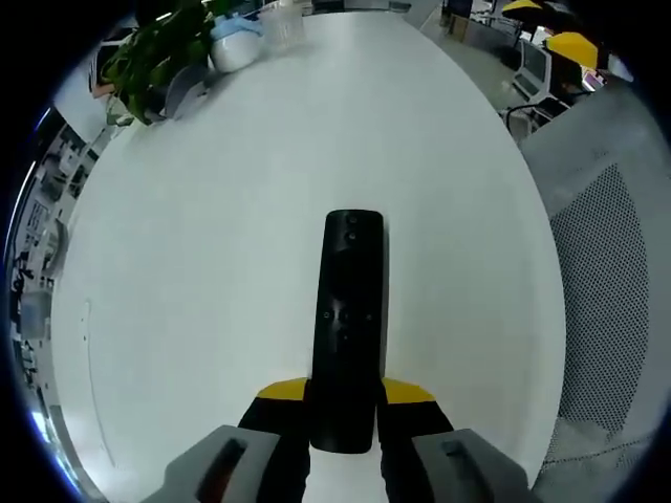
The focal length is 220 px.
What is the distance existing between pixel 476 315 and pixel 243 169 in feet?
0.77

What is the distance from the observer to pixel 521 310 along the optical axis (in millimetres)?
131

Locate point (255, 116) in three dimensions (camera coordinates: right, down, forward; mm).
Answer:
(-111, -186, 206)

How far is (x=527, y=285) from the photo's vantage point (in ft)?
0.44

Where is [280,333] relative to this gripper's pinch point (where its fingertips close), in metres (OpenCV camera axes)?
(-0.042, -0.007, 0.015)

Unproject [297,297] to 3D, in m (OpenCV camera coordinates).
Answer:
(-0.033, 0.019, 0.145)

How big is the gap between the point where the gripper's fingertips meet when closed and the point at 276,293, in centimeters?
6.1

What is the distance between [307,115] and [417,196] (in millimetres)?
153

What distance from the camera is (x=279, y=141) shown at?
18.7 cm

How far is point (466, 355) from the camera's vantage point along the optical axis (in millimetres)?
127

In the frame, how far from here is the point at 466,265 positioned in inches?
5.66

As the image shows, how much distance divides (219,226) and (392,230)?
14.2 centimetres

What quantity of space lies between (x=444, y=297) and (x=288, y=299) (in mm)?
105

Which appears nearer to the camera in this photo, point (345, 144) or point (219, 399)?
point (219, 399)

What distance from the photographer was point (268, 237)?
15.9 centimetres

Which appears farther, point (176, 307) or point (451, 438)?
point (176, 307)

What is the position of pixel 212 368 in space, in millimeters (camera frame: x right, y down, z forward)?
(-102, 75, 133)

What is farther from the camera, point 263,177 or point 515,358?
point 263,177

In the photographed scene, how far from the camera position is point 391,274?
146 millimetres

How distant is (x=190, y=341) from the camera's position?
140mm

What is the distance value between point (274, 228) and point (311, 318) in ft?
0.24

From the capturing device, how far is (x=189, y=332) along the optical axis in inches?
5.58

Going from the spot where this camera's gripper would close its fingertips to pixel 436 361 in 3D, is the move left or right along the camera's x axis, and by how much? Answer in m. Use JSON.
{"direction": "right", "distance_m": 0.062}

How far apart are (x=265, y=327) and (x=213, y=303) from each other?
50 millimetres

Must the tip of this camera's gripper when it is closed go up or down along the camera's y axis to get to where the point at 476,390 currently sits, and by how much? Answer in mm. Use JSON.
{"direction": "down", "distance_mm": 35}

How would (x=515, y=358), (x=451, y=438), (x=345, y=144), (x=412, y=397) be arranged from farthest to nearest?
(x=345, y=144)
(x=515, y=358)
(x=412, y=397)
(x=451, y=438)

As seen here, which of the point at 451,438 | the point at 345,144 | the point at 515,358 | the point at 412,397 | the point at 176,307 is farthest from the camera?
the point at 345,144
